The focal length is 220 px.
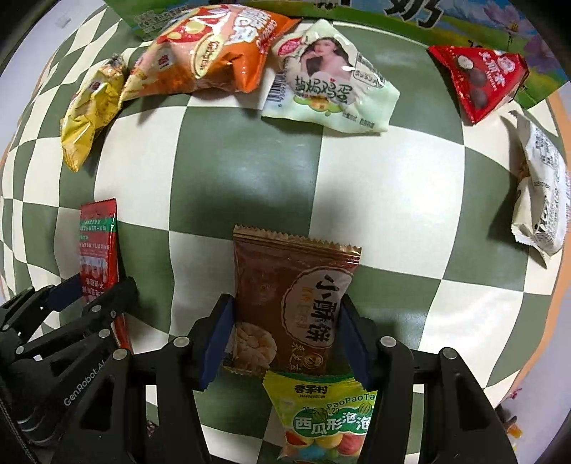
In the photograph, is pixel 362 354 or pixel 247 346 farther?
pixel 247 346

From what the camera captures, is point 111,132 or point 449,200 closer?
point 449,200

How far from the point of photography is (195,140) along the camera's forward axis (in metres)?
0.11

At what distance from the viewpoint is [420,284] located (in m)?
0.10

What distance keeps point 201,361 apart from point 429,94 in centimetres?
18.0

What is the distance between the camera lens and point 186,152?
11.0cm

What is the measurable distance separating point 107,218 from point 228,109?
0.12 m

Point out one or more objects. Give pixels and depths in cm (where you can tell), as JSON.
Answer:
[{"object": "green-yellow bubble-gum packet", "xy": [328, 414]}, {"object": "white packet", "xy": [542, 200]}, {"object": "orange chip bag", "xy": [210, 54]}, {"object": "red chocolate packet", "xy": [478, 82]}, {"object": "pale green egg packet", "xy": [331, 86]}, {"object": "brown biscuit packet", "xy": [296, 300], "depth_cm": 10.8}]

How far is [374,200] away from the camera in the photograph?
9.9 cm

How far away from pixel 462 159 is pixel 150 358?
0.593ft

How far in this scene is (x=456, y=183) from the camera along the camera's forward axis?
8.8 cm

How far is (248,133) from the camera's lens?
10.6 cm

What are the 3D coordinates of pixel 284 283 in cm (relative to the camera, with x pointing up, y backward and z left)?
(-2.0, -10.6, 0.0)

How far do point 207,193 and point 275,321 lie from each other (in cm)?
7.8

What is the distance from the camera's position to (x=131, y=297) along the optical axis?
129mm

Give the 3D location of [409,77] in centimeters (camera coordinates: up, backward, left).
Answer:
(10.2, -8.9, -7.7)

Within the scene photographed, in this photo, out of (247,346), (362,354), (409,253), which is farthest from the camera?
(247,346)

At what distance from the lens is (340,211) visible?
0.10 meters
